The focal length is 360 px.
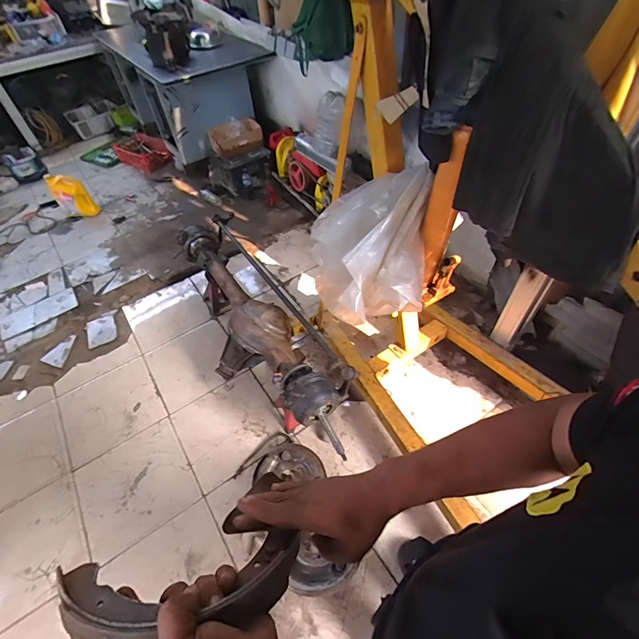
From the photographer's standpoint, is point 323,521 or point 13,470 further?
point 13,470

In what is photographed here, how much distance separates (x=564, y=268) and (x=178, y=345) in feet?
5.546

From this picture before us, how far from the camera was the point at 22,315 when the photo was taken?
2052 millimetres

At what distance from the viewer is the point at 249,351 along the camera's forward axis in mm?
1401

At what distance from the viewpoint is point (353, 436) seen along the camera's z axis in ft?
4.889

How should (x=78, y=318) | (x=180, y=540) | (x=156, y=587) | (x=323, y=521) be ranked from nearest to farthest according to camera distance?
1. (x=323, y=521)
2. (x=156, y=587)
3. (x=180, y=540)
4. (x=78, y=318)

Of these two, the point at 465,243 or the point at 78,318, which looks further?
the point at 78,318

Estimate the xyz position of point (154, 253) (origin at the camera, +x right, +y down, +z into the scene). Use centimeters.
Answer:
(-105.5, -41.8, 229.6)

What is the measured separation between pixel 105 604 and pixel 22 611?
1362 millimetres

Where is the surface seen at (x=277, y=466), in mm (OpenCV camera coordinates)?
(-158, 560, 1371)

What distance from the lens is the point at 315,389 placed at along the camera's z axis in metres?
1.205

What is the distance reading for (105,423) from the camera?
1.620 metres

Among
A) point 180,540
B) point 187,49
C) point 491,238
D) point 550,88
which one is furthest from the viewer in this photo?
point 187,49

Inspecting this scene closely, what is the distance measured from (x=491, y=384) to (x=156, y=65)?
102.93 inches

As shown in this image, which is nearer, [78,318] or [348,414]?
[348,414]

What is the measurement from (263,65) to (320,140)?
80.4cm

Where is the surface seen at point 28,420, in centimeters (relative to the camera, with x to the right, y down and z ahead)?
(-132.3, 45.9, 163.7)

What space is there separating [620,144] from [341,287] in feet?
2.543

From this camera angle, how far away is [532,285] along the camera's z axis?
4.096 feet

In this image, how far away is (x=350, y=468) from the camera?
4.718ft

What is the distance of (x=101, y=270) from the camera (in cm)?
227.3

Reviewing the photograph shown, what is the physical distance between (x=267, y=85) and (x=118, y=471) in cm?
245.7

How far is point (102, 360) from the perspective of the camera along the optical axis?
6.040ft
